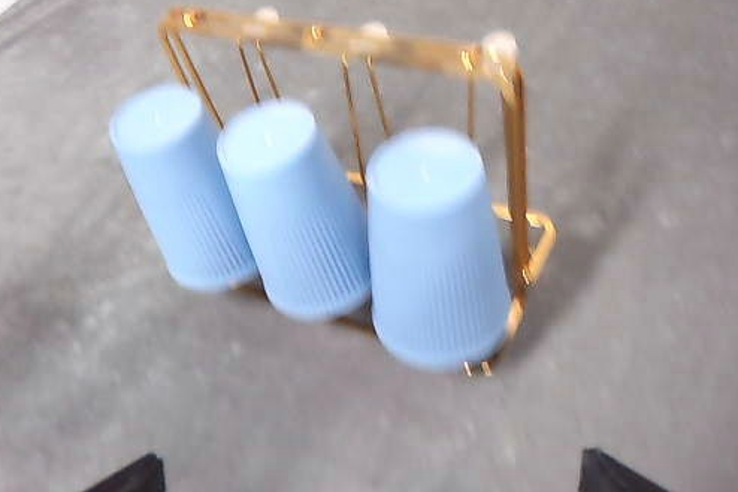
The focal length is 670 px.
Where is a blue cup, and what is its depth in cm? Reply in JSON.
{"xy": [162, 130], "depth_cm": 38.6}
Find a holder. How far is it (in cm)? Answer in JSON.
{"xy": [487, 60], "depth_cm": 31.8}
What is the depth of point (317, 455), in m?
0.413
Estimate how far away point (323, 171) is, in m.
0.365
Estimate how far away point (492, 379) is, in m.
0.416
